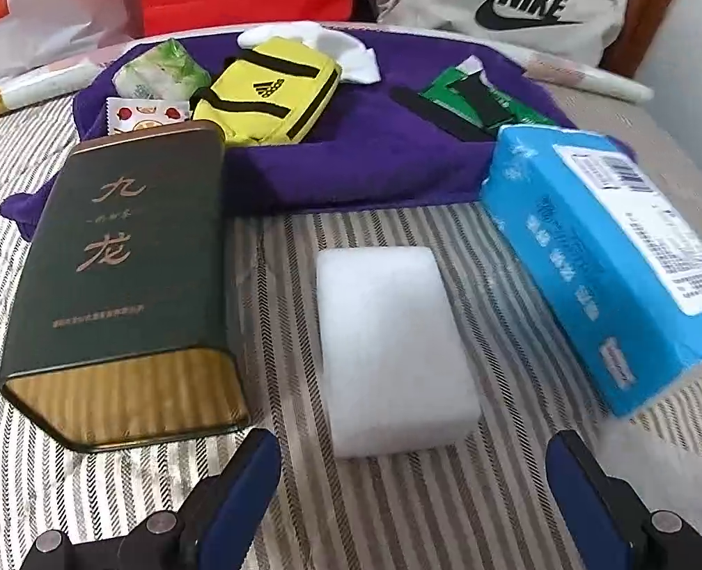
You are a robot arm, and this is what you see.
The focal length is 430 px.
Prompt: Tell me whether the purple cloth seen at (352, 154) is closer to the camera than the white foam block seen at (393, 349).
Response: no

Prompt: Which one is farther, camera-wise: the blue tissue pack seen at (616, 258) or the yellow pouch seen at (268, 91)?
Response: the yellow pouch

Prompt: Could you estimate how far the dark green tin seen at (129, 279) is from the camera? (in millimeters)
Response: about 115 millimeters

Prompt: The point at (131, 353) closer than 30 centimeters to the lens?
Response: yes

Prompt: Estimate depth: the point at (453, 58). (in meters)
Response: about 0.355 meters

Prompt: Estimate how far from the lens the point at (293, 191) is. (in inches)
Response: about 8.5 inches

